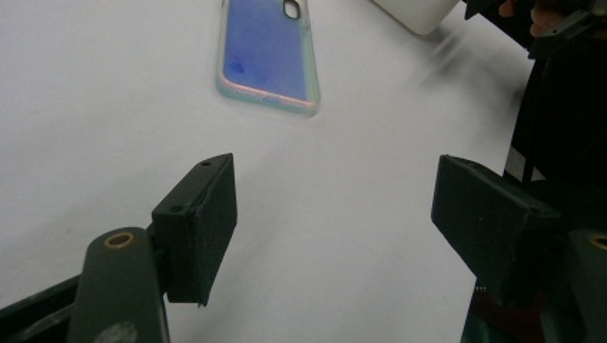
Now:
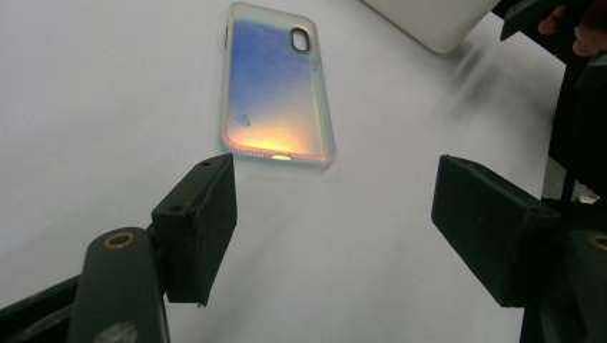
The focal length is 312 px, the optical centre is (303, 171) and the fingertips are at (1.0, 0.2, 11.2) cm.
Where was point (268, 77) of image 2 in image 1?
[261, 36]
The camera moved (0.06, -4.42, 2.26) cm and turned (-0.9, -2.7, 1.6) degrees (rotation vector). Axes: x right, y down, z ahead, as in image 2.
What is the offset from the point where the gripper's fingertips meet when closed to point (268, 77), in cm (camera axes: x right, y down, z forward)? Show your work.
Same point in image 1: (261, 36)
Lens distortion: small
With the camera's turn undone = (261, 36) rotated by (0.9, 2.7, -1.6) degrees = (272, 32)
Shift in y = 32 − 77 = -45 px
Pixels from centre = 32 − 171 = -139 px
Depth = (focal length × move down − pixels from centre × move ahead) / shift = (312 × (-4.42) − (-139) × 2.26) / (-45) = (-1379.04 − (-314.14)) / (-45) = -1064.9 / (-45) = 23.7 cm
Right of the camera = (x − centre x) × depth / focal length = (268 − 303) × 23.7 / 312 = -2.7 cm
Down from the camera = (y − centre y) × depth / focal length = (77 − 171) × 23.7 / 312 = -7.1 cm
From the fingertips = (right, down, depth) − fingertips = (-2.7, -7.1, 23.7) − (1.0, 0.2, 11.2) = (-3.7, -7.3, 12.5) cm
Between the fingers? no
